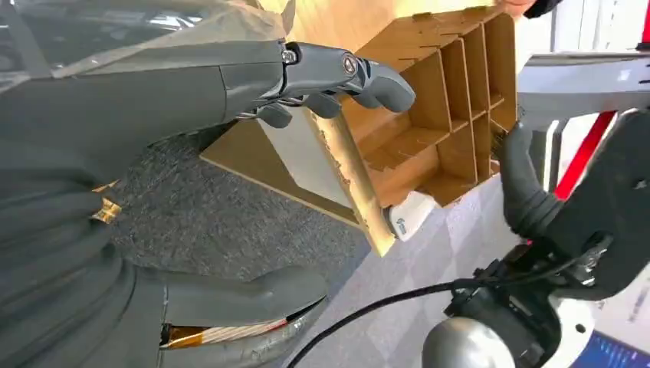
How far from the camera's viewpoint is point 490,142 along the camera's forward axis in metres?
0.39

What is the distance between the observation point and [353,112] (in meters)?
0.36

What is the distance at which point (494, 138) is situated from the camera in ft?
1.24

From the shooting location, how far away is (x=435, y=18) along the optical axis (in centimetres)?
34.9
